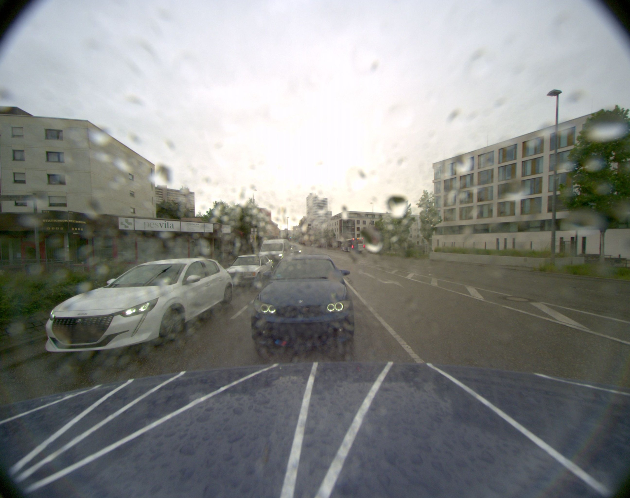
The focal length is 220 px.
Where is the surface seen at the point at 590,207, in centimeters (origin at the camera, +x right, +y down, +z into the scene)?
(1356, -217, 1093)

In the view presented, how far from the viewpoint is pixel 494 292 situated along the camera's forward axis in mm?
7729

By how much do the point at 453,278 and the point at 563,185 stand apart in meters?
8.06

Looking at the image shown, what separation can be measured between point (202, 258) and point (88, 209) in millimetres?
19105

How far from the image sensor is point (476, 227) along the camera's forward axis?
44.5m

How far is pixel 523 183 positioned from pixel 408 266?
1500 inches

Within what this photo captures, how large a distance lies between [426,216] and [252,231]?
29.1 m

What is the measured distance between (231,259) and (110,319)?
2682cm

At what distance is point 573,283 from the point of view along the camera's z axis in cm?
930

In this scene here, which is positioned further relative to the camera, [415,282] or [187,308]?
[415,282]

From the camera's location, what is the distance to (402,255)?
96.1 ft

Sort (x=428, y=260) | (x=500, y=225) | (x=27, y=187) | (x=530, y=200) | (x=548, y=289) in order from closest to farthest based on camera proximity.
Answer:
(x=548, y=289)
(x=428, y=260)
(x=27, y=187)
(x=530, y=200)
(x=500, y=225)

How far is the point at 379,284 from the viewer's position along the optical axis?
974 cm

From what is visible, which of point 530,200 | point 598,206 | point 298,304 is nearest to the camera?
point 298,304

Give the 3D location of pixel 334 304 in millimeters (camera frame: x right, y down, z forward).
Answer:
(287, 840, 3542)

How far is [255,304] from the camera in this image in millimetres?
3762

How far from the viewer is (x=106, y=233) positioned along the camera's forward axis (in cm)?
1537

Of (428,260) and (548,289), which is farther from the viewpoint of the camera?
(428,260)

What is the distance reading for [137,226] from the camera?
1555 cm

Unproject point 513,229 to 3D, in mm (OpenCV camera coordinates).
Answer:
(35722, -3924, 40113)

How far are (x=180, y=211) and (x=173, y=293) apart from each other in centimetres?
6556

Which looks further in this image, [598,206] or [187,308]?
[598,206]

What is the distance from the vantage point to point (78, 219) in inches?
435
